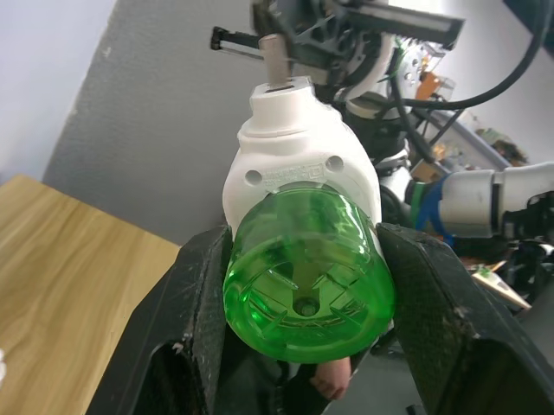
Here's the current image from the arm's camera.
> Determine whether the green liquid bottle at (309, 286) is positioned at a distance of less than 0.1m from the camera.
Yep.
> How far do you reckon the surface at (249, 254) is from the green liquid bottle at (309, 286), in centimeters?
About 1.7cm.
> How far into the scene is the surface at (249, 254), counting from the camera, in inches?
About 3.3in.
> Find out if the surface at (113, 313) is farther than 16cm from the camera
Yep.
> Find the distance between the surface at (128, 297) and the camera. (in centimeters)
About 42.4cm.
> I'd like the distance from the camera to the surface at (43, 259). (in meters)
About 0.404m.
